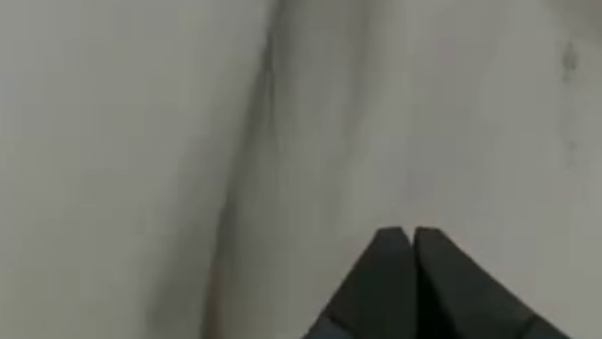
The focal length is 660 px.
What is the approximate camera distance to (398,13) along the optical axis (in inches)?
6.46

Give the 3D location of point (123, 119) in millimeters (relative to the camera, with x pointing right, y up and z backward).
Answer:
(-42, 12, -161)

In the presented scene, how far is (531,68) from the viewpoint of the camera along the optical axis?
0.172 m

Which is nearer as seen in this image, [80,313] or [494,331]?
[494,331]

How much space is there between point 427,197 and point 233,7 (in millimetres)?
68

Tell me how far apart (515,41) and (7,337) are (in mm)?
146

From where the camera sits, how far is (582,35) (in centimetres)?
17.5

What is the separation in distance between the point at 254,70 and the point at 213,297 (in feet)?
0.186

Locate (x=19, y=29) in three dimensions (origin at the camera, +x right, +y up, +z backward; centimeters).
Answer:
(-6.7, 3.4, -16.2)

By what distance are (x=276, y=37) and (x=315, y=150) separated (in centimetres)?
3.0

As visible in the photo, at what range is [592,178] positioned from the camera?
0.174m

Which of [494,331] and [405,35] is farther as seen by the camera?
[405,35]

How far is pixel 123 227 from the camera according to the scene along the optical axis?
0.160 metres

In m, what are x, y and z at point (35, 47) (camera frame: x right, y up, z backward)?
(-0.063, 0.029, -0.161)

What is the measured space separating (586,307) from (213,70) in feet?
0.379

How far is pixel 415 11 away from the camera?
164mm

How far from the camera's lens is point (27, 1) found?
0.531ft

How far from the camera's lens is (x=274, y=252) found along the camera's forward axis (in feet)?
0.535

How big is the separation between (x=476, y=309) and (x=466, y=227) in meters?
0.097

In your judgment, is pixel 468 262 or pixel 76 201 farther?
pixel 76 201

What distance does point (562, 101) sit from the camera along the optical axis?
0.173 meters
